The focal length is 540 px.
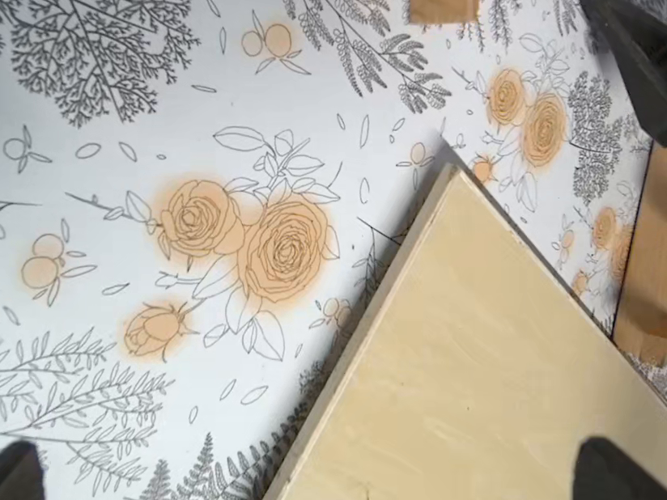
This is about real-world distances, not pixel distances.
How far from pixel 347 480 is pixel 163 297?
131mm

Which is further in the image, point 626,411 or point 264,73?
point 626,411

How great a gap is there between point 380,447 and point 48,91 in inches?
8.25

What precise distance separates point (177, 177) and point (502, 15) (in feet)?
0.584

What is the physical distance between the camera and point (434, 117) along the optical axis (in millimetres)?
252

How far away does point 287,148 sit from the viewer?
0.207 m

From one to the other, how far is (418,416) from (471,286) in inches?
2.56

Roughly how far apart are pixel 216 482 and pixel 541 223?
0.731ft

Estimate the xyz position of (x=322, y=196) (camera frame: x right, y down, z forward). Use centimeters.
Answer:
(-0.5, -2.2, 22.5)

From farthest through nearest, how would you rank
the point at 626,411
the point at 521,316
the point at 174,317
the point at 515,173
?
the point at 626,411
the point at 521,316
the point at 515,173
the point at 174,317

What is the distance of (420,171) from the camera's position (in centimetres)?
25.8

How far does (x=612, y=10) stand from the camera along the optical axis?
289 millimetres

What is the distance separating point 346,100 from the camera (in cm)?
21.7

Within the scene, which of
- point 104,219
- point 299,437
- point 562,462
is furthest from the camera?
point 562,462

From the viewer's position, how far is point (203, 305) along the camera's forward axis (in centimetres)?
20.6

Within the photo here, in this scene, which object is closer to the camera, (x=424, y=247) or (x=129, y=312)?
(x=129, y=312)

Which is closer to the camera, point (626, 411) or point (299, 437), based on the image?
point (299, 437)

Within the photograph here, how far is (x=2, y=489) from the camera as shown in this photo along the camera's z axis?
0.304 feet

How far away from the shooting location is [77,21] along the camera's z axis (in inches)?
5.87

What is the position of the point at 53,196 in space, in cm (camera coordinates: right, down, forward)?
(-8.6, -1.6, 16.1)

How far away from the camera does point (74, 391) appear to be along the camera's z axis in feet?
0.611

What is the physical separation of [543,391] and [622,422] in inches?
5.08

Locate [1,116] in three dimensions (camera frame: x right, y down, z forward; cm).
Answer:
(-9.5, -3.5, 14.6)
